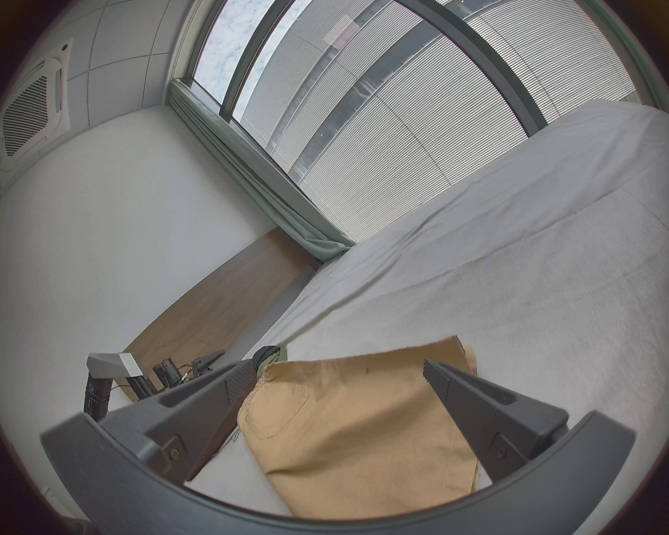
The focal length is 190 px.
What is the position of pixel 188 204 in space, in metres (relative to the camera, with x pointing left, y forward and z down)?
(1.025, 1.060, -0.444)

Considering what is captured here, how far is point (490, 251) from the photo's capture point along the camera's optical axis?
26.3 cm

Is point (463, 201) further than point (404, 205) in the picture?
No

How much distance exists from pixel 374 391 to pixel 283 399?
0.689 feet

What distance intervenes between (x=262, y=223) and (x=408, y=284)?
126.3cm

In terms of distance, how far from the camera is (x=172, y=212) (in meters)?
0.98

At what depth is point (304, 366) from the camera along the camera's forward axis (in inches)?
12.73

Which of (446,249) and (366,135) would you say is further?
(366,135)

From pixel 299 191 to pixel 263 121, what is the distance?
0.65 meters

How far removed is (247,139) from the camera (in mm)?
1199

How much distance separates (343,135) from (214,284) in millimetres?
1161

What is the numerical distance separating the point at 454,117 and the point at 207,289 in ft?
5.26

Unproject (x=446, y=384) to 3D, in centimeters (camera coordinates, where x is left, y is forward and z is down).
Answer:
(-5.3, 7.0, 5.5)

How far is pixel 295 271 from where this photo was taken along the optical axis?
4.417 feet

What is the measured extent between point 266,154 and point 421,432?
1622 mm

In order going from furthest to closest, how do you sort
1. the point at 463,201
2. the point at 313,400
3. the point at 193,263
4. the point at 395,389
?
the point at 193,263, the point at 463,201, the point at 313,400, the point at 395,389

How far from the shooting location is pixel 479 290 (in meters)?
0.22

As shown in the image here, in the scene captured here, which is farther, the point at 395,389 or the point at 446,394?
the point at 395,389

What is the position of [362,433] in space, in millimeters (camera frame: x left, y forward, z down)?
(-28, 149, 169)

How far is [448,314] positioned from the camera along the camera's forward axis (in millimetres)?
240

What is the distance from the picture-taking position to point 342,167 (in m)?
1.06

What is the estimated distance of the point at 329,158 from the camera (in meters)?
1.07

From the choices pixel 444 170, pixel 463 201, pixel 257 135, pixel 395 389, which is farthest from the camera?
pixel 257 135
